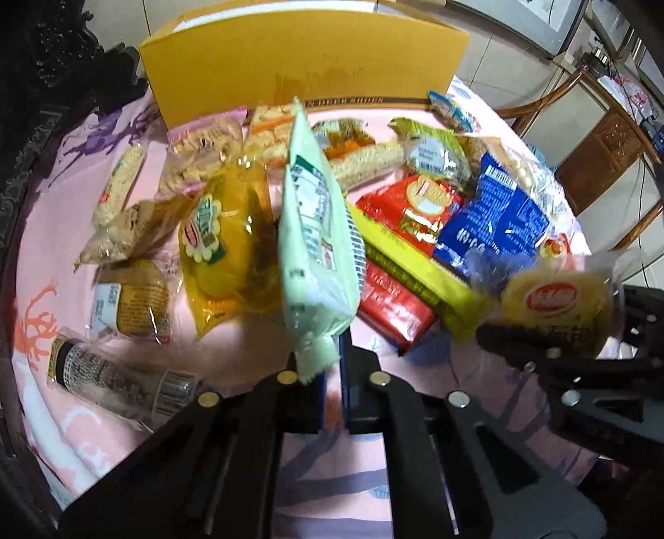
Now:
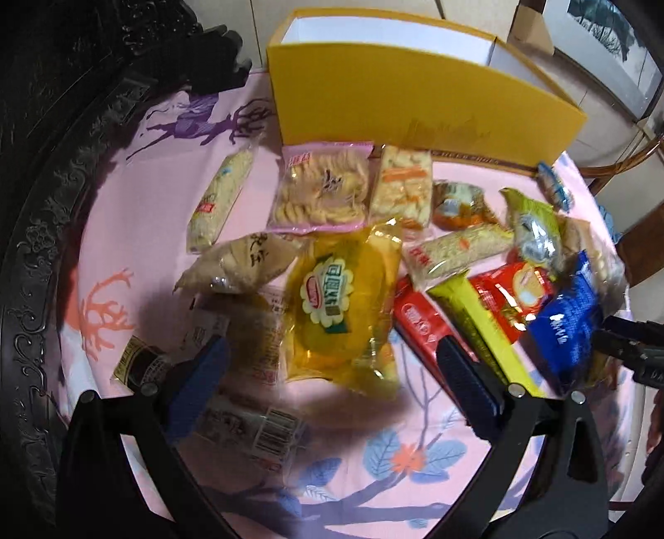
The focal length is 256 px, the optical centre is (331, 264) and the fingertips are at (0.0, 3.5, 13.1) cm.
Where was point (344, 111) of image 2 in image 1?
[212, 85]
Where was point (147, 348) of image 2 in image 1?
[68, 340]
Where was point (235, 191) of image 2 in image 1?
[129, 181]
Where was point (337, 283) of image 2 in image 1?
[208, 215]
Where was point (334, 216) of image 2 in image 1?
[206, 172]
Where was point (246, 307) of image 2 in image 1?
[133, 270]
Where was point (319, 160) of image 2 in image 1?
[196, 133]
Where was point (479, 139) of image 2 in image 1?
[352, 79]
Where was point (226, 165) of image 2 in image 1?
[120, 161]
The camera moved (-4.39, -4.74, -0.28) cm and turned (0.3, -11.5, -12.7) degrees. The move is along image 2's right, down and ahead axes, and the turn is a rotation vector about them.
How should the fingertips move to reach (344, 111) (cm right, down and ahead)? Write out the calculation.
Same point in image 1: (212, 85)
Lens distortion: too large to triangulate
Depth ≈ 18.5 cm
Right of the camera ≈ 1.1 cm
Down from the camera ≈ -12.7 cm
From the fingertips = (right, down, depth) - fingertips = (1.1, -12.7, 18.5) - (0.0, 3.5, 13.1) = (1.1, -16.2, 5.4) cm
Would closing now pinch that exact spot? no
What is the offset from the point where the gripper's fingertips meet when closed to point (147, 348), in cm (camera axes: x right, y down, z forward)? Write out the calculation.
Same point in image 1: (68, 340)
Lens distortion: too large to triangulate
Depth ≈ 14.7 cm
Right of the camera ≈ -13.7 cm
Down from the camera ≈ 6.3 cm
From the fingertips = (right, down, depth) - fingertips = (-13.7, 6.3, 14.7) - (0.0, 3.5, 13.1) = (-13.7, 2.8, 1.6) cm
Would closing now pinch that exact spot? no
